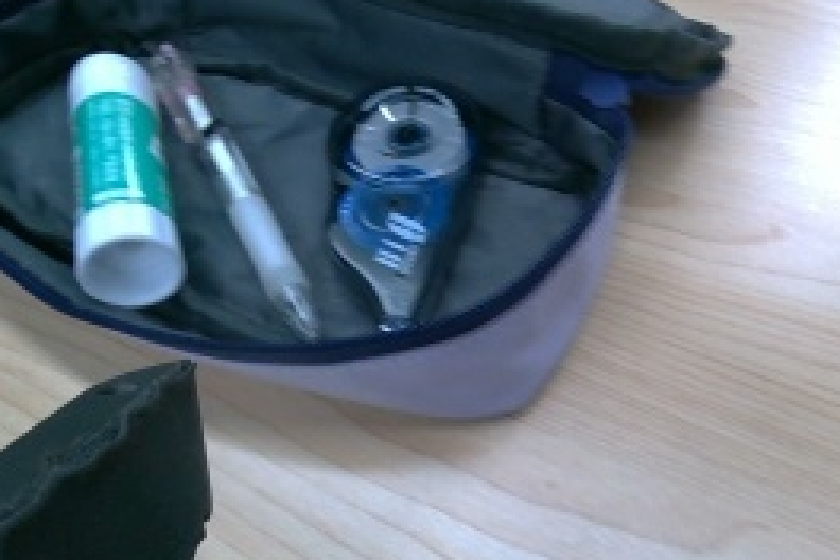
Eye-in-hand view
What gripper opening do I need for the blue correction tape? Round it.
3 centimeters wide.
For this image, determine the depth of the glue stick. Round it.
Its depth is about 19 centimeters.
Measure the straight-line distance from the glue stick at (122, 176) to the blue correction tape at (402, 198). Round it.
About 8 centimeters apart.
